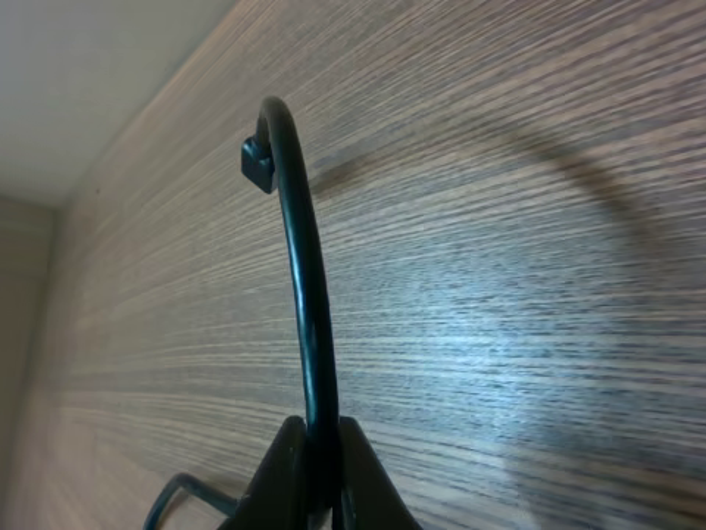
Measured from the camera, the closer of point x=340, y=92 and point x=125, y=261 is point x=340, y=92.
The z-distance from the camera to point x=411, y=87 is 15.7 centimetres.
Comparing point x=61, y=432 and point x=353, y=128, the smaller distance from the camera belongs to point x=353, y=128.
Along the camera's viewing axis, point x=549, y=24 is 12.2 centimetres out.
